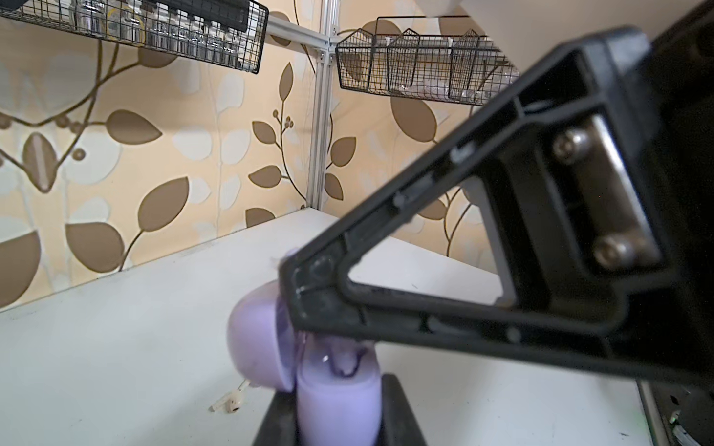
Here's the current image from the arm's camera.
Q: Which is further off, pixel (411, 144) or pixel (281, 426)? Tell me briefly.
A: Pixel (411, 144) sits farther back.
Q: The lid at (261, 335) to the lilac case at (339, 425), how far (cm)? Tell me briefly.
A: My estimate is 2.6 cm.
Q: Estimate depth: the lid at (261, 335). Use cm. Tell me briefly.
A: Somewhere near 7.9 cm.
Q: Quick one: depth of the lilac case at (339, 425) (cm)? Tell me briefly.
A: About 7.2 cm from the camera.
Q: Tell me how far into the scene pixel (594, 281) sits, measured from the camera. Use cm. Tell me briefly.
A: 6.8 cm.
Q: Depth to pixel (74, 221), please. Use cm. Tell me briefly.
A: About 47.1 cm from the camera.
